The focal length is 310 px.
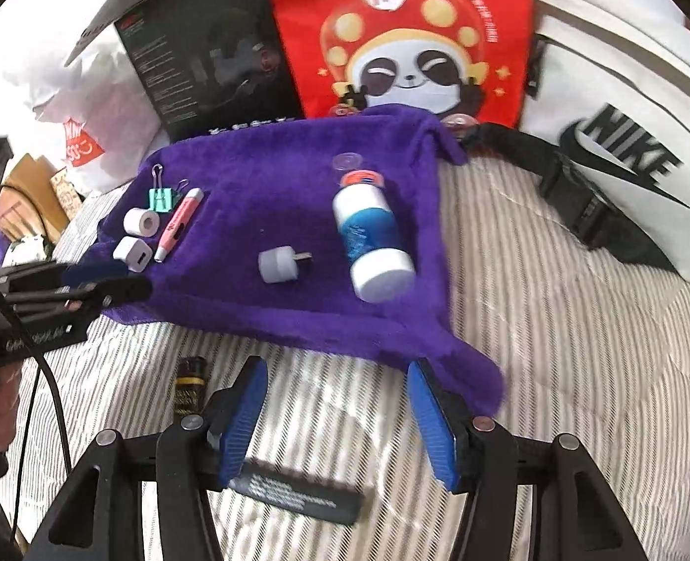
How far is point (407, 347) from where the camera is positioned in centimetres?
14.6

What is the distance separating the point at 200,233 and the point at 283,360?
0.495ft

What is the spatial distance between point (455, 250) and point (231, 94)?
0.30 metres

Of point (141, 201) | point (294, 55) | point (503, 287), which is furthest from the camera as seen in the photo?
point (141, 201)

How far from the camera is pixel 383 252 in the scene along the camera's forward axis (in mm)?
167

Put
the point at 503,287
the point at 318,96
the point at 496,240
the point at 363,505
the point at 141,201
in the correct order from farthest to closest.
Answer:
the point at 141,201 → the point at 318,96 → the point at 496,240 → the point at 503,287 → the point at 363,505

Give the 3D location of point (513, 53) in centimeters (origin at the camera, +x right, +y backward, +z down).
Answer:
(15.1, -18.4, -20.2)

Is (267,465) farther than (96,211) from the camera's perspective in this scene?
No

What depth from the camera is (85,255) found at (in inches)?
9.08

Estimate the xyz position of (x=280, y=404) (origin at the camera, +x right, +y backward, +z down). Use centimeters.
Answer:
(-3.9, -17.0, 7.4)

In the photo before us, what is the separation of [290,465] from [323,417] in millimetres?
35

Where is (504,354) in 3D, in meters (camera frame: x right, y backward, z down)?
(0.097, -0.163, 0.044)

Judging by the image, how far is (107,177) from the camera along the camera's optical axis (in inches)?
13.27

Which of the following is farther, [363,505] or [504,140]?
[504,140]

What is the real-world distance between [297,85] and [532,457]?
0.34 meters

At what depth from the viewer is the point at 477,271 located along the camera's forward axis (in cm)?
19.7

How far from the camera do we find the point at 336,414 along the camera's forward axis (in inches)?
6.35

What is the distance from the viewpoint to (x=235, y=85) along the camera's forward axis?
27.9cm

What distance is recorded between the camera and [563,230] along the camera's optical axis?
20.4cm

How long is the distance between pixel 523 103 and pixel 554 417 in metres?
0.28

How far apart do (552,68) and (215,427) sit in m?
0.34

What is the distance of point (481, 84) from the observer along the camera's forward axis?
22.1 centimetres

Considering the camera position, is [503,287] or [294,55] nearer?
[503,287]
